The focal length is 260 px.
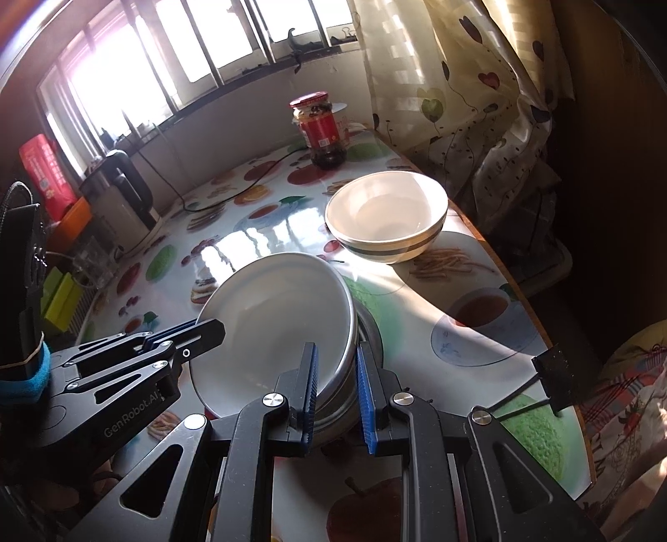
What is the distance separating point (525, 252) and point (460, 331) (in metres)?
0.527

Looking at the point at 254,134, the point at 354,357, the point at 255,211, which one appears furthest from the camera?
the point at 254,134

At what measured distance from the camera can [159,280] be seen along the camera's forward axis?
1.198 ft

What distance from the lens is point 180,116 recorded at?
0.471 m

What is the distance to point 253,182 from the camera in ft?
1.596

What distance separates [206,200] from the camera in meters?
0.515

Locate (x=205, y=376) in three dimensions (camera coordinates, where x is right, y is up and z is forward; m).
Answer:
(-0.079, -0.058, 0.136)

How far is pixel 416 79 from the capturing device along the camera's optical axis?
0.356 m

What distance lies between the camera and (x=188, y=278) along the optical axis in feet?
1.116

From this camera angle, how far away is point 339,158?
0.415 metres

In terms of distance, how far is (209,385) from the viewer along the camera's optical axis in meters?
0.133

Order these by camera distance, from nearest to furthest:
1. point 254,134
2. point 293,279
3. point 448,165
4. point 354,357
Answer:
point 354,357 → point 293,279 → point 448,165 → point 254,134

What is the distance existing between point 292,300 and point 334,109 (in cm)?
42.9

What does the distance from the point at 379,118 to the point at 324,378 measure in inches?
22.51

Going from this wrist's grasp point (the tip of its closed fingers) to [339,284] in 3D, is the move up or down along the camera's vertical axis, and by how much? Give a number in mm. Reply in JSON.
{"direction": "up", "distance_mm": 36}

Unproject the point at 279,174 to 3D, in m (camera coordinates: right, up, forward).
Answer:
(-0.105, 0.213, 0.469)

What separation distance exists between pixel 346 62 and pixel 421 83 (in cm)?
24.1

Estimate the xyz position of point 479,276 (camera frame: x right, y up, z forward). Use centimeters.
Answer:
(13.6, 0.6, 20.9)

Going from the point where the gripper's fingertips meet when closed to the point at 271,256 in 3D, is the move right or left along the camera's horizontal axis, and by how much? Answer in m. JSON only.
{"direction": "left", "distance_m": 0.042}

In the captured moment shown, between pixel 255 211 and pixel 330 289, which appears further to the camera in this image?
pixel 255 211

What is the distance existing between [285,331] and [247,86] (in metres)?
0.622

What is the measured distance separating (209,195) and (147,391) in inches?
22.00

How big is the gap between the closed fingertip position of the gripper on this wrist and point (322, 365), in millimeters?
14

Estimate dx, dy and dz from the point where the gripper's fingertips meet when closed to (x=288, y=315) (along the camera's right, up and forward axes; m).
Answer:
(-0.030, 0.015, 0.036)

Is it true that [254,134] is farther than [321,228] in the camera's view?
Yes

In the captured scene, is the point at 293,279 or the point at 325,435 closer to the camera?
the point at 325,435

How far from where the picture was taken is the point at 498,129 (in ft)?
1.257
